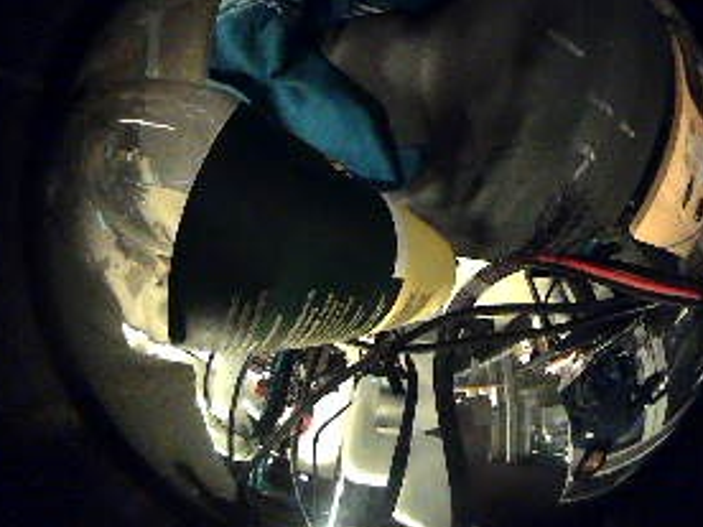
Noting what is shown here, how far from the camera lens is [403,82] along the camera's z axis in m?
0.12

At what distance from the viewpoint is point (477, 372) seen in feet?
7.50

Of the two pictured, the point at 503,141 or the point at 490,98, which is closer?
the point at 490,98

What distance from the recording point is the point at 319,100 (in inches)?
5.98

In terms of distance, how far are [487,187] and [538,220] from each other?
0.337 ft

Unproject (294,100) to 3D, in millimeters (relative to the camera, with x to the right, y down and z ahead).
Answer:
(-73, -167, 158)

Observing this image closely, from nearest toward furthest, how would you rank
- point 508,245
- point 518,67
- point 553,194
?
point 518,67
point 553,194
point 508,245

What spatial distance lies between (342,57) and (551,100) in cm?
22.5

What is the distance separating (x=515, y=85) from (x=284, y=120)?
9.90 inches

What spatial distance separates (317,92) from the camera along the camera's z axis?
0.471 ft

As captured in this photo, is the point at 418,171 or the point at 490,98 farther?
the point at 418,171

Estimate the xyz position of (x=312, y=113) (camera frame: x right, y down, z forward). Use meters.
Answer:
(-0.051, -0.154, 0.165)

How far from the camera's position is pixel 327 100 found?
0.15 m

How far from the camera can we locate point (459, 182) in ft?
0.59

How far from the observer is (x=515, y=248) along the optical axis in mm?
225

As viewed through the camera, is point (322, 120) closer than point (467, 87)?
No

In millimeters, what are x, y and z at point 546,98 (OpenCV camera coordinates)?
(185, -152, 72)

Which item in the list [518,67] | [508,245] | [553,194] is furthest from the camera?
[508,245]

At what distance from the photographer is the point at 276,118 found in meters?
0.17

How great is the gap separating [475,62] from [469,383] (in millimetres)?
3558

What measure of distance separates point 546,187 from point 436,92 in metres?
0.18

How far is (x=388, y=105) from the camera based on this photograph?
0.14 metres

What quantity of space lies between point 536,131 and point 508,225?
5.22 inches
